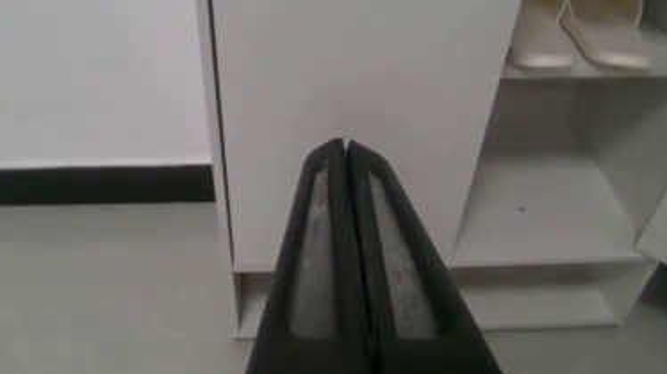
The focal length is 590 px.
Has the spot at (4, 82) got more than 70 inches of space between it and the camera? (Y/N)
N
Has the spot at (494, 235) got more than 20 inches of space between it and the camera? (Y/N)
Y
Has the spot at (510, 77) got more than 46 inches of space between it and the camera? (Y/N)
N
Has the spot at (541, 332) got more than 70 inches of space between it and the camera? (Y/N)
N
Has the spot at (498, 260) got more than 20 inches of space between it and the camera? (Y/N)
Y
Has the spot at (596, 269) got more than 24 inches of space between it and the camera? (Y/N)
Y
